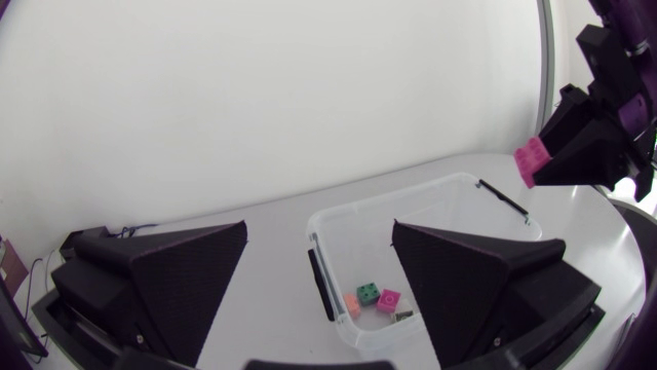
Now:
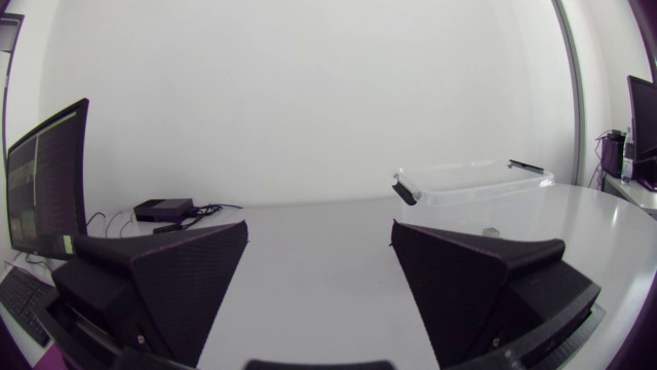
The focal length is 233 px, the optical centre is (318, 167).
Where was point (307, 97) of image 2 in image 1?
[199, 82]
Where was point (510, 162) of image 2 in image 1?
[478, 182]
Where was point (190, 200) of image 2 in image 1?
[105, 228]
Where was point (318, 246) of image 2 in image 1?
[237, 290]
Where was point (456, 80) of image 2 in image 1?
[400, 39]
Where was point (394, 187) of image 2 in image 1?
[311, 258]
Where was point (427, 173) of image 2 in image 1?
[361, 211]
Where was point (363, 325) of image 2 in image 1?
out of view
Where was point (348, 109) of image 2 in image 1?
[253, 90]
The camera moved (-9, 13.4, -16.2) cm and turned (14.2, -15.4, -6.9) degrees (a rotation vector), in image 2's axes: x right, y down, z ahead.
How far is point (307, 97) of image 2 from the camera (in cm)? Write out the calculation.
Match in image 1: (199, 82)
Lens distortion: too large to triangulate
Estimated depth ≈ 74.3 cm
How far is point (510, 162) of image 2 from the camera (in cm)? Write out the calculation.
Match in image 1: (478, 182)
Lens distortion: too large to triangulate
Estimated depth ≈ 37.5 cm
